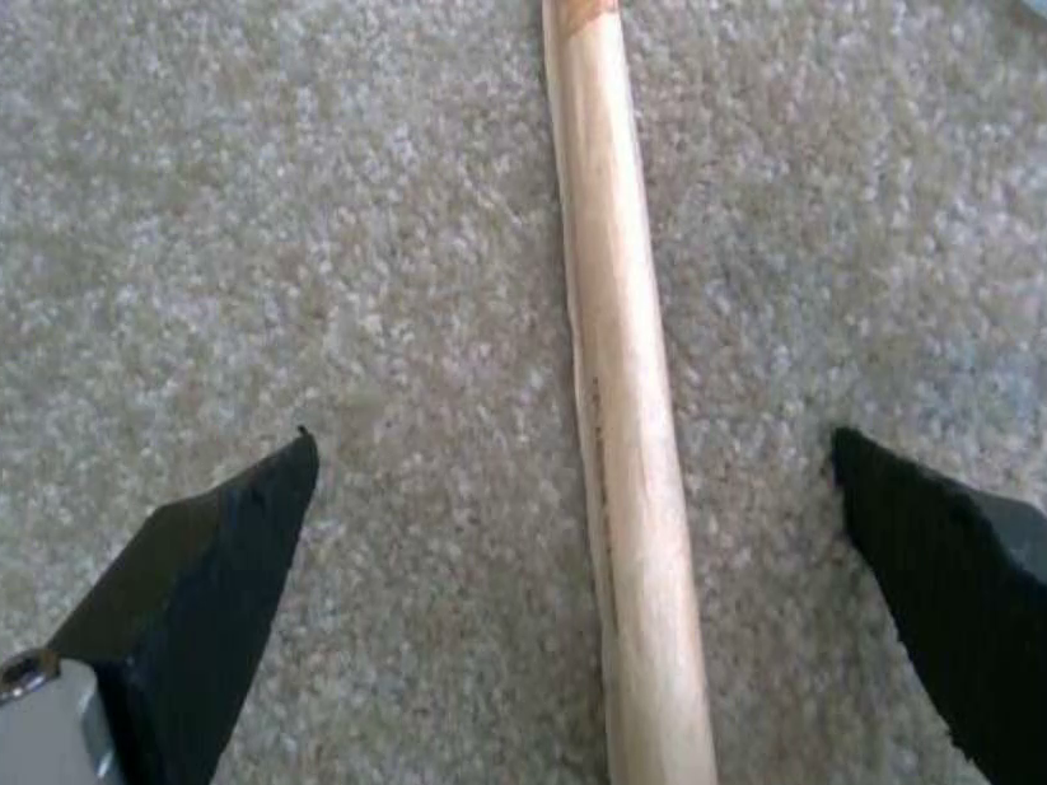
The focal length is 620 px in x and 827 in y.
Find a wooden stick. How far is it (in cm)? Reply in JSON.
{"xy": [659, 727], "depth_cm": 10.6}
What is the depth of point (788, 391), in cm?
12.9
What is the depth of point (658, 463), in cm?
11.6
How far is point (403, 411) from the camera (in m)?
0.13
